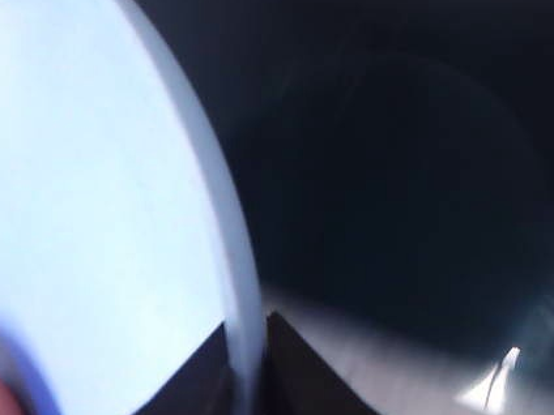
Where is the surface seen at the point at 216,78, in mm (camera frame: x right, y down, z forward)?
(-25, -52, 237)

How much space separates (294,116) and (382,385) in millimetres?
99

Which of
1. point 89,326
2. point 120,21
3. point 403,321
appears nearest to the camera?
point 120,21

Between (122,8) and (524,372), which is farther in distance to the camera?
(524,372)

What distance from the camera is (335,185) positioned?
20.9 centimetres

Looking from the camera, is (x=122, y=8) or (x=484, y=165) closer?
(x=122, y=8)

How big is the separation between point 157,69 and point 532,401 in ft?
0.489

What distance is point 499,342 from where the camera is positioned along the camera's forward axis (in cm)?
18.0

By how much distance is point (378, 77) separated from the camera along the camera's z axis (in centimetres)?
19.7

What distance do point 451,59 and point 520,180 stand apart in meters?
0.042

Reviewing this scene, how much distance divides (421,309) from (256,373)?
0.347 ft

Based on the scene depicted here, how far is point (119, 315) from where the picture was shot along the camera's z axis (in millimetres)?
154

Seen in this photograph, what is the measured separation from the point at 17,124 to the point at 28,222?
30mm

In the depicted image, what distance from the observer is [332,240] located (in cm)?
21.0

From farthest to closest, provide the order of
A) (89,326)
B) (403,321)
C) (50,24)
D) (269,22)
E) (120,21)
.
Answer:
(269,22)
(403,321)
(89,326)
(50,24)
(120,21)

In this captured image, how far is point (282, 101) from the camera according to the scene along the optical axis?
219mm

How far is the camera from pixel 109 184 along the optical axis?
14.8cm

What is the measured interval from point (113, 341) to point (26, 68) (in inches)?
3.04

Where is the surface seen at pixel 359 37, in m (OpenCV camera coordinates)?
(0.028, -0.058, 0.200)

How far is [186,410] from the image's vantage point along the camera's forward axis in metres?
0.083

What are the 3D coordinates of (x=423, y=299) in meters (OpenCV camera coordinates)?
(0.047, 0.029, 0.192)

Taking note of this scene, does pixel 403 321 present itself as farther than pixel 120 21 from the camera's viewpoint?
Yes

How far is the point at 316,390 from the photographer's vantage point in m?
0.090
